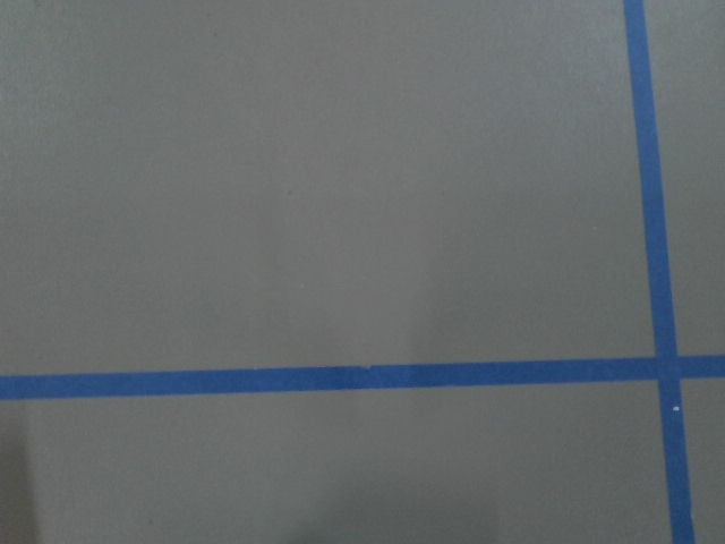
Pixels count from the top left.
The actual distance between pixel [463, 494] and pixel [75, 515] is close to 0.16 m.
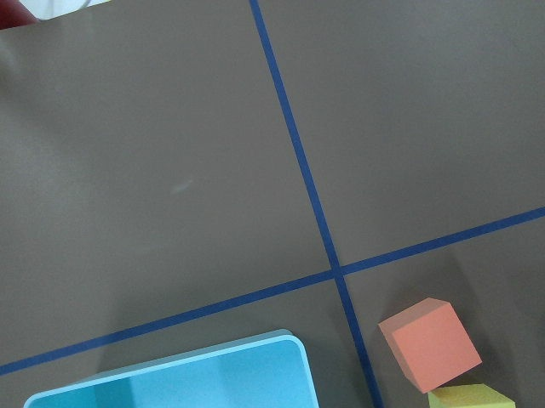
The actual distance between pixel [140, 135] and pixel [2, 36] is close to 0.23 m.
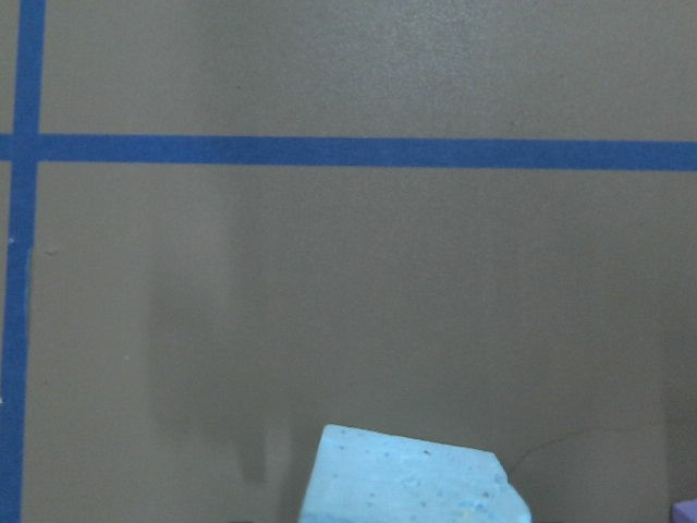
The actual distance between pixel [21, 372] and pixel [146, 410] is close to 0.05 m.
